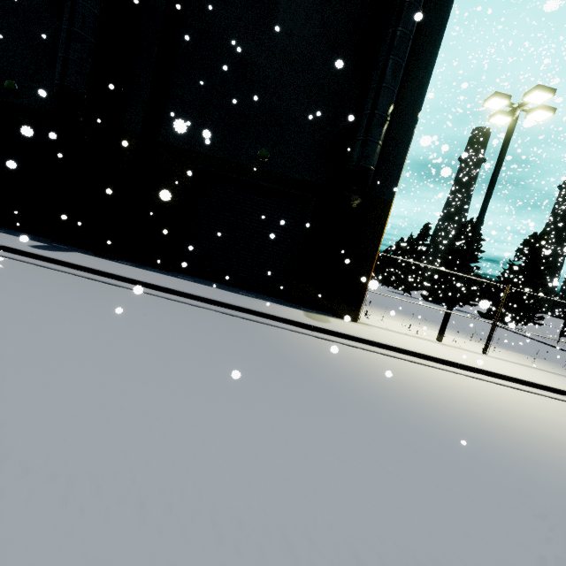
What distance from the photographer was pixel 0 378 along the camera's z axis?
351cm

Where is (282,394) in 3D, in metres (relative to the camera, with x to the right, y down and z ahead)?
(-0.01, 1.92, 4.87)

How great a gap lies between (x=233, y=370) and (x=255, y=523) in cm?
290

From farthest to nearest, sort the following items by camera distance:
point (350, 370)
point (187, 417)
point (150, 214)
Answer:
point (150, 214)
point (350, 370)
point (187, 417)

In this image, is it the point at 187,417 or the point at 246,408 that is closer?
the point at 187,417

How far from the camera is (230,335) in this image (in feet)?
23.2

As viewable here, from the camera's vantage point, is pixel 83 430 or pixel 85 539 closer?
pixel 85 539

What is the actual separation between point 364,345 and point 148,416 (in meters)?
7.10

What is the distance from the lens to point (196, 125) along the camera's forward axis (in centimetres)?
1114

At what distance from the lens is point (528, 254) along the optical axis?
117ft

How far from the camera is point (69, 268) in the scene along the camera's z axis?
9.06 meters

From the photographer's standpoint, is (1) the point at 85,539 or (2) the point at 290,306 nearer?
(1) the point at 85,539

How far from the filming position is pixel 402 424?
4969 millimetres

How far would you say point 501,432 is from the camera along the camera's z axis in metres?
5.64

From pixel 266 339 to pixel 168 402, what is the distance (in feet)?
12.5

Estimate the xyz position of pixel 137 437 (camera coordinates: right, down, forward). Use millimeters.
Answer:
(-1623, 1721, 3156)

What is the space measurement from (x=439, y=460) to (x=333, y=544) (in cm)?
252

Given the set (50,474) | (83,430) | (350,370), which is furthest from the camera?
(350,370)

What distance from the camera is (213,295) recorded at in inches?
380

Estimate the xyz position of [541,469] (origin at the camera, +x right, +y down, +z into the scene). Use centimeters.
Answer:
(429, 309, 470)

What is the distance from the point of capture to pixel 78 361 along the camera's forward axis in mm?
4297

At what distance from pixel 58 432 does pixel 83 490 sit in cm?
85

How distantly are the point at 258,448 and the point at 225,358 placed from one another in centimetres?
244
